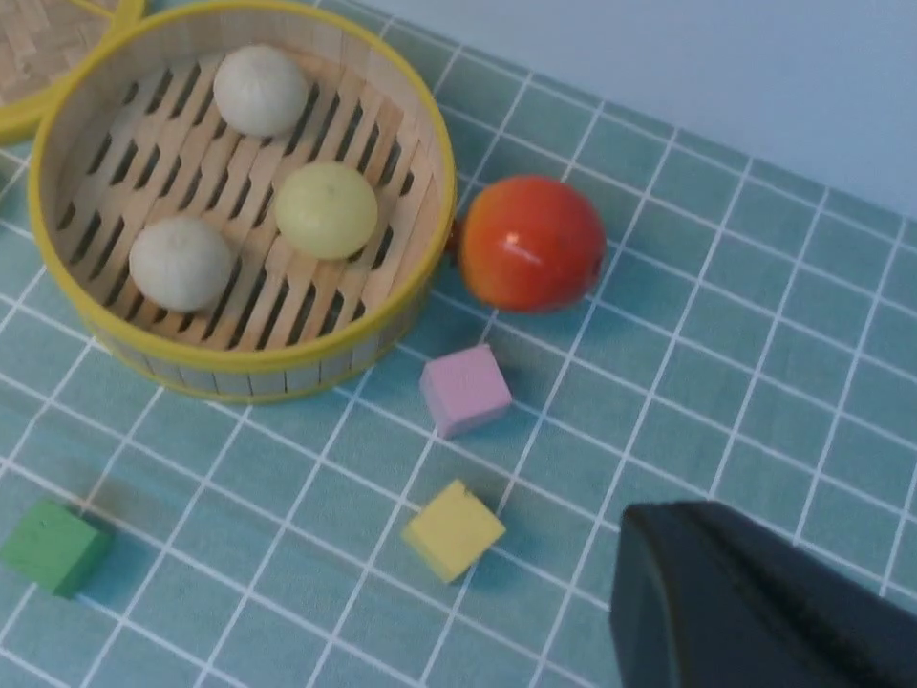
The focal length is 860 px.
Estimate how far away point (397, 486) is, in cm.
46.3
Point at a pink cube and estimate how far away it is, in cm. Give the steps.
Pixel: (465, 390)
Edges: (427, 403), (502, 376)
Apparent size = √((502 - 427)² + (403 - 376)²) = 80 px
Actual size ≈ 4.2 cm
Depth = focal length · actual size / apparent size = 860 · 4.2 / 80 = 45.1 cm
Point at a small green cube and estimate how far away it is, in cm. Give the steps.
Pixel: (53, 550)
Edges: (17, 525), (93, 572)
Apparent size = √((93 - 17)² + (572 - 525)²) = 89 px
Actual size ≈ 4.4 cm
Depth = focal length · actual size / apparent size = 860 · 4.4 / 89 = 42.5 cm
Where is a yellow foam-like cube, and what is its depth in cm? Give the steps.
Pixel: (457, 528)
Edges: (424, 559), (482, 503)
Apparent size = √((482 - 424)² + (559 - 503)²) = 81 px
Actual size ≈ 3.9 cm
Depth = focal length · actual size / apparent size = 860 · 3.9 / 81 = 41.4 cm
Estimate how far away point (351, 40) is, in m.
0.491
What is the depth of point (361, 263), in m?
0.479
